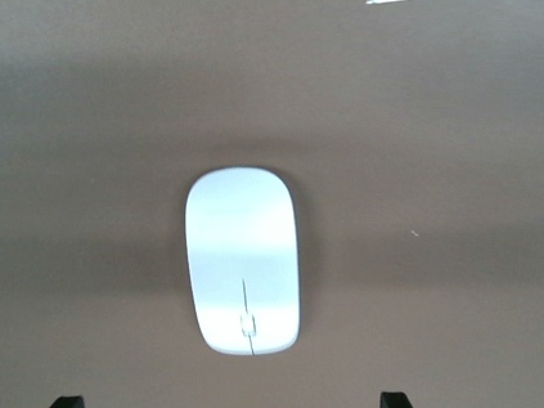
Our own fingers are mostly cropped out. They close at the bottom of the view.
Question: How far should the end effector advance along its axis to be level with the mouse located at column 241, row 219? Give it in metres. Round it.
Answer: 0.11 metres

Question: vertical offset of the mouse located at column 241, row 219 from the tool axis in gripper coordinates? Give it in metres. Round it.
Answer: up 0.05 metres

